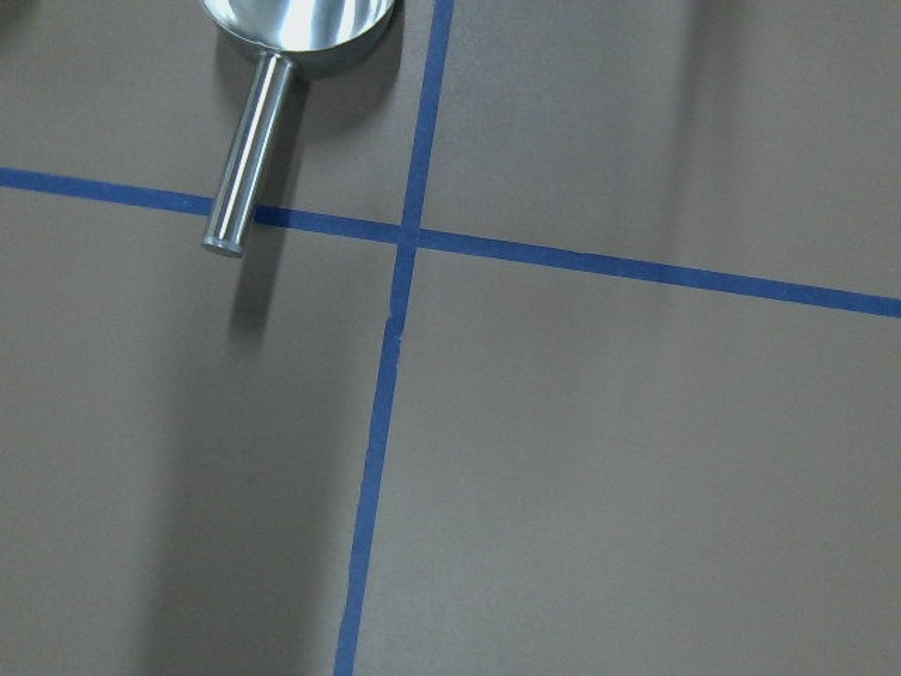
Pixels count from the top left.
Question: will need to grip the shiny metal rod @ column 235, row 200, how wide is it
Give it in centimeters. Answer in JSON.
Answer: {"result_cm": 1.6}

